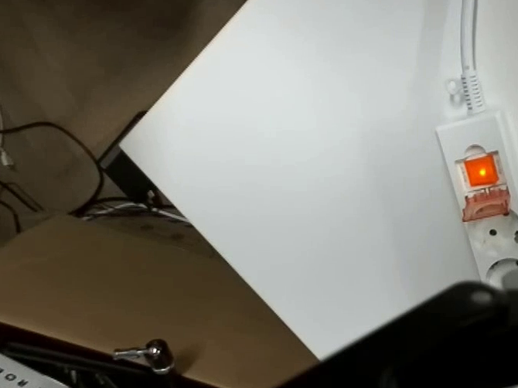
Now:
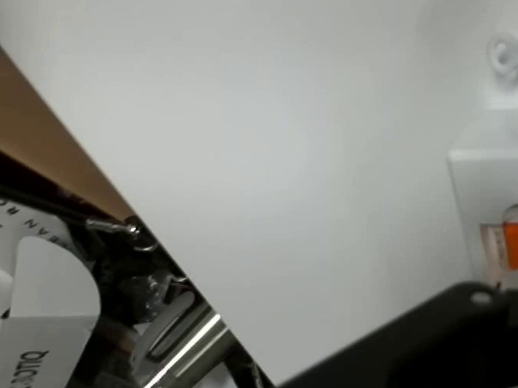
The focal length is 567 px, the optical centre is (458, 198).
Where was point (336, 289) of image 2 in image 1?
[363, 258]
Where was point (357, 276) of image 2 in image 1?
[375, 242]
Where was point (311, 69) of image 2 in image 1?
[337, 119]
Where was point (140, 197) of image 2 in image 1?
[224, 239]
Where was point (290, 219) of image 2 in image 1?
[329, 218]
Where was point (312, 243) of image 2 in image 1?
[345, 230]
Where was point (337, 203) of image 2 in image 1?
[358, 196]
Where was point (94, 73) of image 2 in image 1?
[199, 160]
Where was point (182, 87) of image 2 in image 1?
[258, 152]
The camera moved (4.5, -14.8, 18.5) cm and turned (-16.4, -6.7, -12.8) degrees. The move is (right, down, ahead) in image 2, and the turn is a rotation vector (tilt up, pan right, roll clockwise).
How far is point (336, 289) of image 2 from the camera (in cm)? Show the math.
Same point in image 1: (363, 258)
Lens distortion: small
Corrected for the turn = (363, 258) rotated by (16.4, 6.7, 12.8) degrees = (436, 80)
Shift in y = 80 - 289 = -209 px
Pixels from centre = 80 - 198 = -118 px
Depth = (focal length × move down - pixels from centre × move ahead) / shift = (567 × (-14.8) - (-118) × 18.5) / (-209) = (-8391.6 - (-2183)) / (-209) = -6208.6 / (-209) = 29.7 cm
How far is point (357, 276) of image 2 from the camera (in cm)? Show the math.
Same point in image 1: (375, 242)
Lens distortion: small
Corrected for the turn = (375, 242) rotated by (16.4, 6.7, 12.8) degrees = (451, 67)
Shift in y = 67 - 276 = -209 px
Pixels from centre = 67 - 198 = -131 px
Depth = (focal length × move down - pixels from centre × move ahead) / shift = (567 × (-14.8) - (-131) × 18.5) / (-209) = (-8391.6 - (-2423.5)) / (-209) = -5968.1 / (-209) = 28.6 cm
